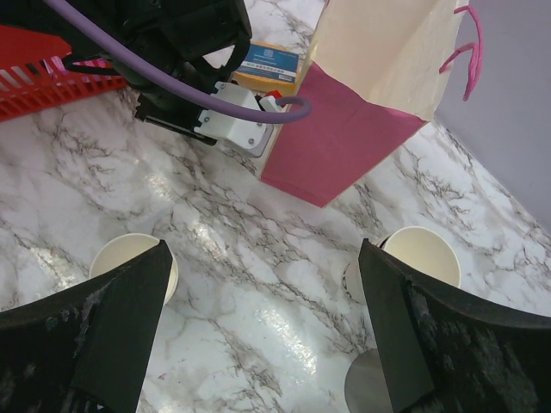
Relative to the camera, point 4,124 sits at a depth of 48.6 cm.
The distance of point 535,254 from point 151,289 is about 64.1 cm.
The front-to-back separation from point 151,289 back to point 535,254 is 42.7 cm.
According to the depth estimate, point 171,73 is 30.2 cm from the camera.
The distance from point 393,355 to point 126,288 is 8.8 cm.
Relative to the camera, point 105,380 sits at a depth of 9.4 cm.
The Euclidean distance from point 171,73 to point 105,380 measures 27.2 cm.
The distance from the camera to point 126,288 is 10.7 cm.
